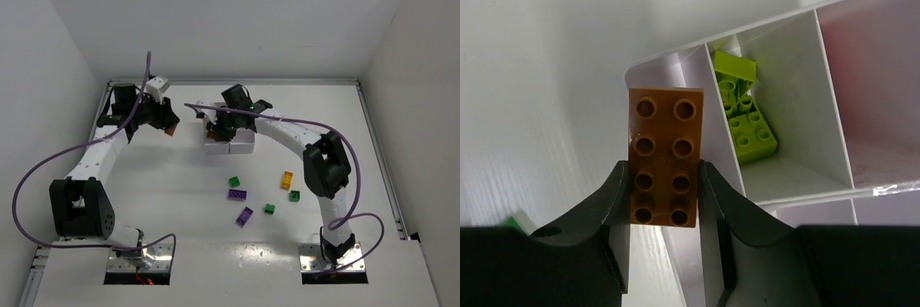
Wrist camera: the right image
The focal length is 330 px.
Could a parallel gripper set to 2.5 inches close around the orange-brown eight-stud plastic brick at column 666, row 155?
yes
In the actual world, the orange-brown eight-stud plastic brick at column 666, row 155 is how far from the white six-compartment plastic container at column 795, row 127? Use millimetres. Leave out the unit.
110
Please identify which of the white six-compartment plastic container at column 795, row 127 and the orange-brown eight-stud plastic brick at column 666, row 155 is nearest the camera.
orange-brown eight-stud plastic brick
